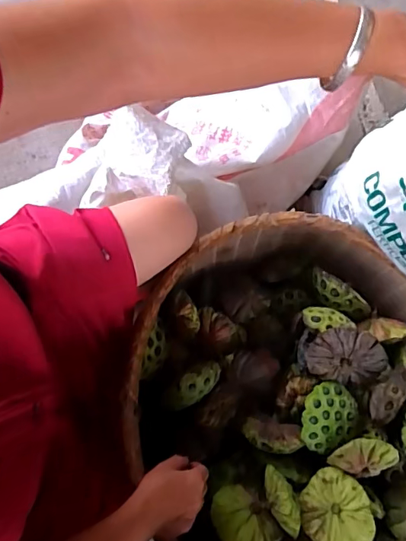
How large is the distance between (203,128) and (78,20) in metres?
0.78

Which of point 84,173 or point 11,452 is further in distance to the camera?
point 84,173

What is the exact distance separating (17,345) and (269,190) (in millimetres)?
853

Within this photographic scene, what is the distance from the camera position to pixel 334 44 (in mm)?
330

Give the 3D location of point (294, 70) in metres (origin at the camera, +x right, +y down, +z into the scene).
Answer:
(0.069, -0.152, 0.354)

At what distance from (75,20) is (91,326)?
1.411 ft

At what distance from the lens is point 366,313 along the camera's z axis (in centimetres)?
79.1

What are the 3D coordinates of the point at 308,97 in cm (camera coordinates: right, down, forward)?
(21.9, -36.2, 97.2)

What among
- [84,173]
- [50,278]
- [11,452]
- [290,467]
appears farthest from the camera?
[84,173]

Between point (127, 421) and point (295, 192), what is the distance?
2.349ft

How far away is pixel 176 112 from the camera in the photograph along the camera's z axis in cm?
106.5

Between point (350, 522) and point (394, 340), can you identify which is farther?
point (394, 340)

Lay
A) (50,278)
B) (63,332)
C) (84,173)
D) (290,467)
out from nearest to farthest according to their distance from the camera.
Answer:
1. (50,278)
2. (63,332)
3. (290,467)
4. (84,173)

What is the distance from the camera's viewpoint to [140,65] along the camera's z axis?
0.31m

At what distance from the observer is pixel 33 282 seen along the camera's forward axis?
56.5 cm

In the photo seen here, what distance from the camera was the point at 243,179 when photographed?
1112mm

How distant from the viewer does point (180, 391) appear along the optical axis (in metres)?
0.68

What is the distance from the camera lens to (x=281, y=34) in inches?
12.53

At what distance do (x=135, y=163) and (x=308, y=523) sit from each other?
593 millimetres

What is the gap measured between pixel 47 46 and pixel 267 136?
73.7 centimetres

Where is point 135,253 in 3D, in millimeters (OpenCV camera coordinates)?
(-87, -22, 596)

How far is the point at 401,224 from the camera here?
0.62 metres
